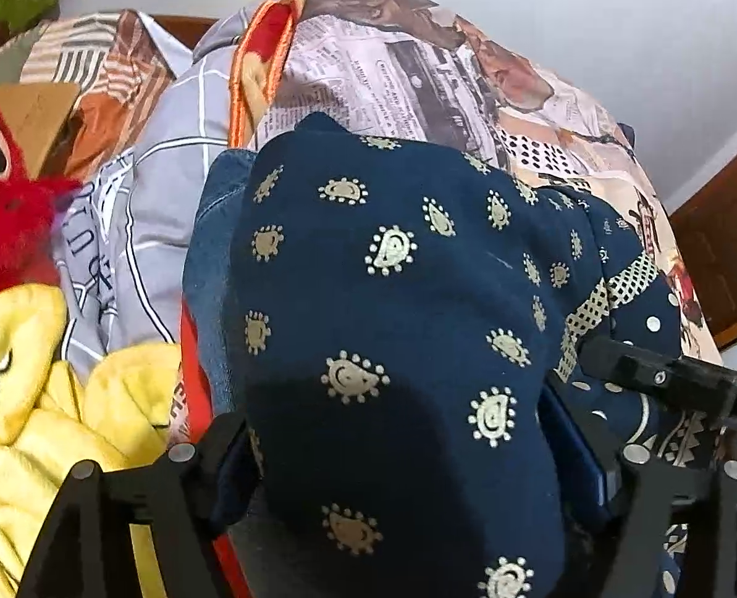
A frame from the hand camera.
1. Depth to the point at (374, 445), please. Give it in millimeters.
65 millimeters
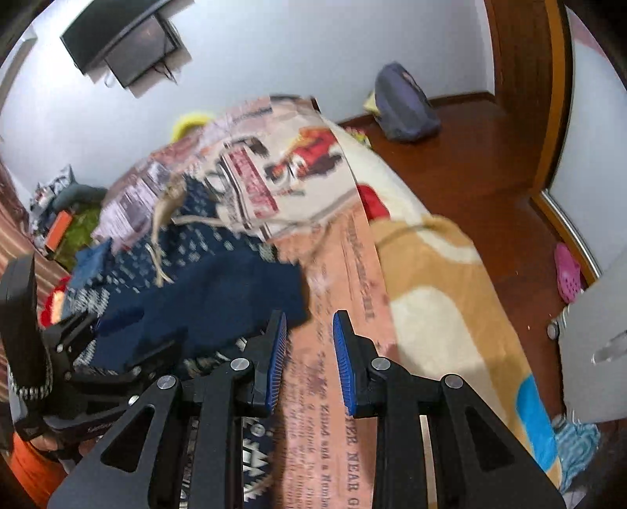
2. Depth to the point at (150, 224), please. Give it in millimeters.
544 millimeters
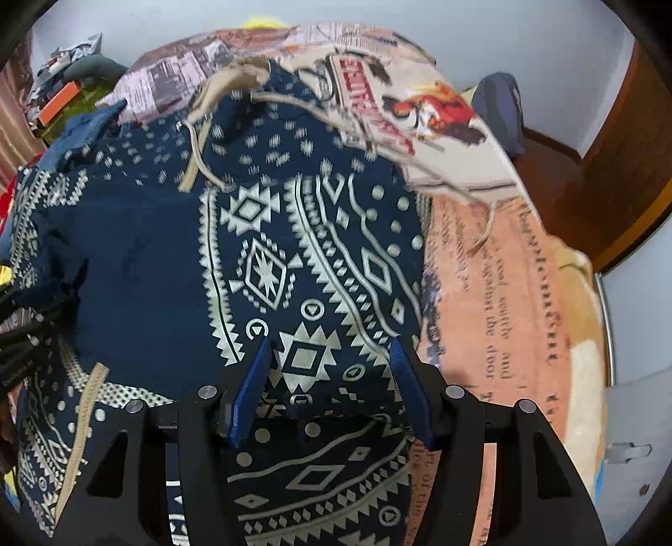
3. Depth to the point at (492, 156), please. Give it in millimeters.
249 millimeters
